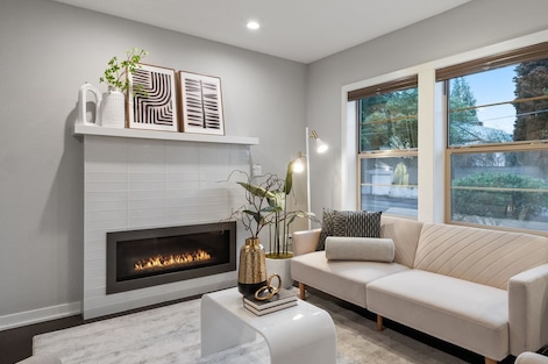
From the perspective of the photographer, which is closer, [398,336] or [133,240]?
[398,336]

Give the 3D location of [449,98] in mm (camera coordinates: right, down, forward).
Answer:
(1663, -792, 3136)

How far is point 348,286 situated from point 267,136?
2246mm

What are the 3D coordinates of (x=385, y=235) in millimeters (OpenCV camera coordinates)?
(1080, 514, 3247)

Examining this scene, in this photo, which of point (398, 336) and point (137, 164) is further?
point (137, 164)

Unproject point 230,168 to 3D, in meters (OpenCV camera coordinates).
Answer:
(-0.46, -0.15, 3.94)

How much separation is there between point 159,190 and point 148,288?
3.09 ft

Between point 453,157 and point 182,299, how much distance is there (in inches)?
117

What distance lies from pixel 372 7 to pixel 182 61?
6.60ft

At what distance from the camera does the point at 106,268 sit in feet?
10.7

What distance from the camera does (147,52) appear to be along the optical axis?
359 centimetres

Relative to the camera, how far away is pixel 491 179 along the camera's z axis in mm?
2801

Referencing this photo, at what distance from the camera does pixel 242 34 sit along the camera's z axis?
12.3 ft

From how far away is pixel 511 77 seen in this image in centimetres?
267

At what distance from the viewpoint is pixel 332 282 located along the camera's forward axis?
2.90 metres

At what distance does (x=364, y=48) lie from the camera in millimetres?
3860

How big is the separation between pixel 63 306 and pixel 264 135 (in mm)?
2628

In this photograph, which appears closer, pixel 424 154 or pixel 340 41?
pixel 424 154

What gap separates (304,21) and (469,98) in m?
1.72

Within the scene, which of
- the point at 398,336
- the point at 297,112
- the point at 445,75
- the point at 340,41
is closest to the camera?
the point at 398,336

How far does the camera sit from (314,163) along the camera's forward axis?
14.9 ft

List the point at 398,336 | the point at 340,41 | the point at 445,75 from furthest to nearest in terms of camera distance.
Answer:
the point at 340,41, the point at 445,75, the point at 398,336

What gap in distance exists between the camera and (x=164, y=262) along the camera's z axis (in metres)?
3.64
